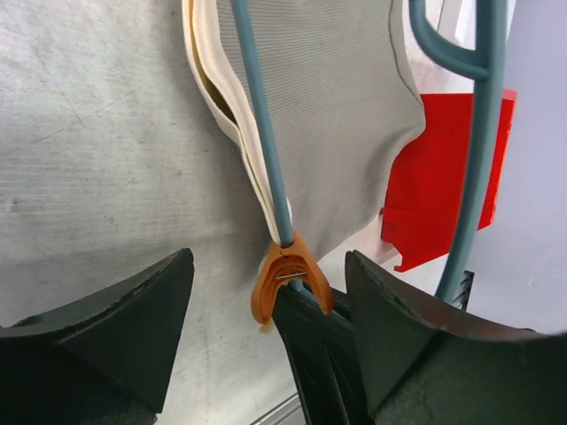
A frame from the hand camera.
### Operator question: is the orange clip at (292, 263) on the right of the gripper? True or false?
true

